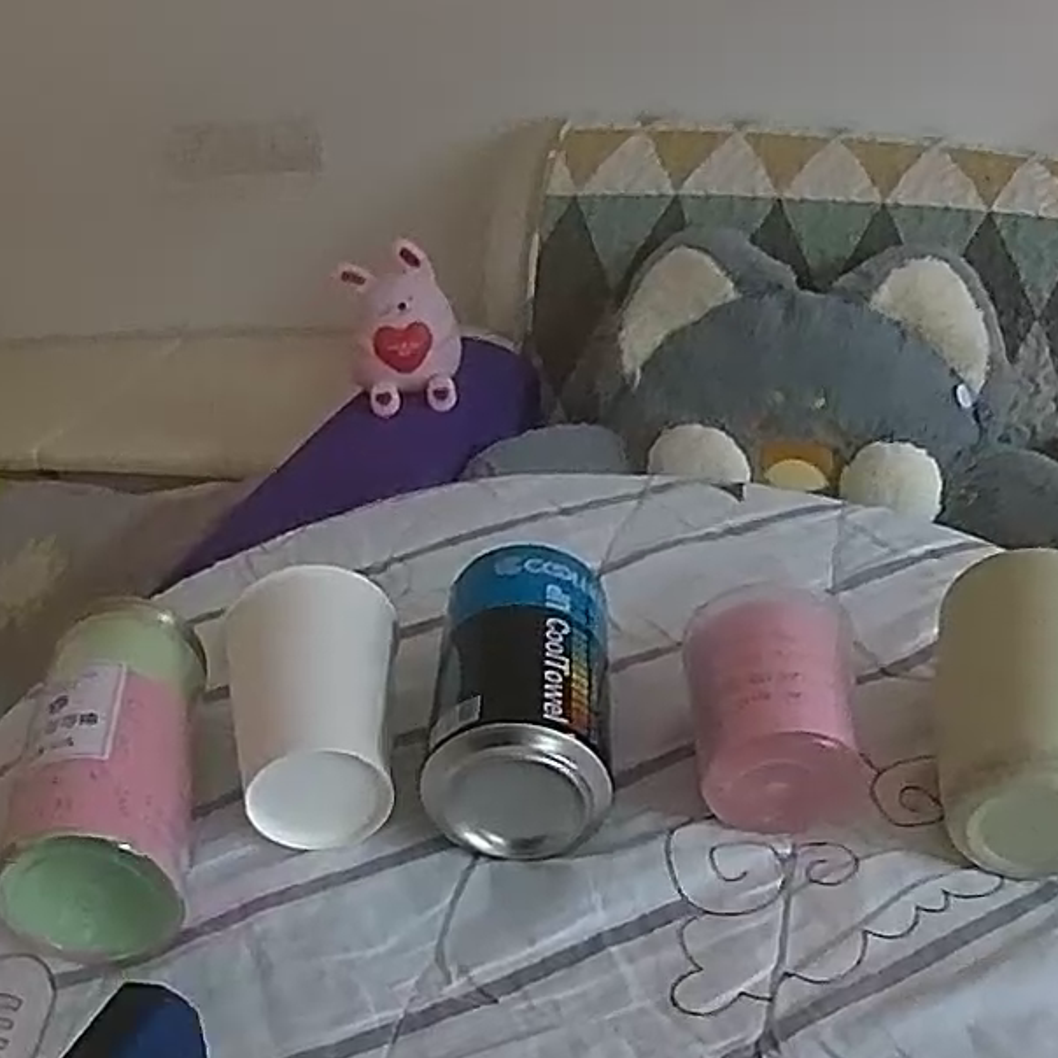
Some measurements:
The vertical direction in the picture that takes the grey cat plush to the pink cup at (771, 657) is down.
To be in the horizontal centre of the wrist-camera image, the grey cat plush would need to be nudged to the left.
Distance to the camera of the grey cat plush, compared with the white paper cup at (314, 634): farther.
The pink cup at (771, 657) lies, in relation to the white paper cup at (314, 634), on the right side of it in the image.
